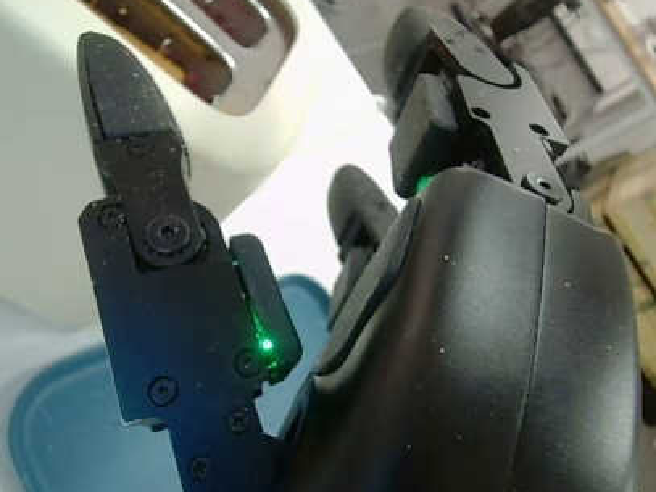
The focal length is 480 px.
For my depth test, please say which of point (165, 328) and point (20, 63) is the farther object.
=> Point (20, 63)
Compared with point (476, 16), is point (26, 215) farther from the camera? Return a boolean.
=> False
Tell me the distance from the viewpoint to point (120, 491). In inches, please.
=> About 8 in
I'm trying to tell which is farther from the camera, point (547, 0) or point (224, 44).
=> Point (547, 0)
